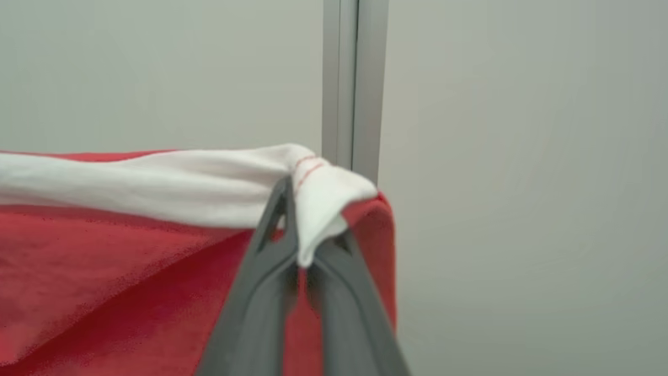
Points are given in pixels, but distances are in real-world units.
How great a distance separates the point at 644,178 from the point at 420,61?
0.261 meters

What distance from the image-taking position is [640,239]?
45.9 cm

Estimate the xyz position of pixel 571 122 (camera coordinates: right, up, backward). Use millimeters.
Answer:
(246, 69, -440)

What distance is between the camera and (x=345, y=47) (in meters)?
0.473

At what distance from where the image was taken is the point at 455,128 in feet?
1.541

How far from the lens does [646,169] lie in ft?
1.433

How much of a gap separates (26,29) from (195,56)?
0.278m

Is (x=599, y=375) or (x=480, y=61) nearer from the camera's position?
(x=480, y=61)

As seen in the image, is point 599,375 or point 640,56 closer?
point 640,56

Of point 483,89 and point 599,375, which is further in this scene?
point 599,375

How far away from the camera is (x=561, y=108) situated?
0.438 metres

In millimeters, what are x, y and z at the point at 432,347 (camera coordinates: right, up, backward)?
(129, -211, -565)

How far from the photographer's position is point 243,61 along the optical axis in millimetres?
500

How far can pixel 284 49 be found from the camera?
1.590 ft

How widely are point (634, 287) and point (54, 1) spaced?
2.665 feet

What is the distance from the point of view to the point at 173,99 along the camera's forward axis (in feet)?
1.764

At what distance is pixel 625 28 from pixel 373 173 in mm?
292

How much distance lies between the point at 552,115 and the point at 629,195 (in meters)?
0.118

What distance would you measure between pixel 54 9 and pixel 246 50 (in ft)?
0.968

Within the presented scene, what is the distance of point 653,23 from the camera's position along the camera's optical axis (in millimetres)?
396

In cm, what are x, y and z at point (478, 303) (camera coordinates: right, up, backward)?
(17.6, -14.2, -52.9)
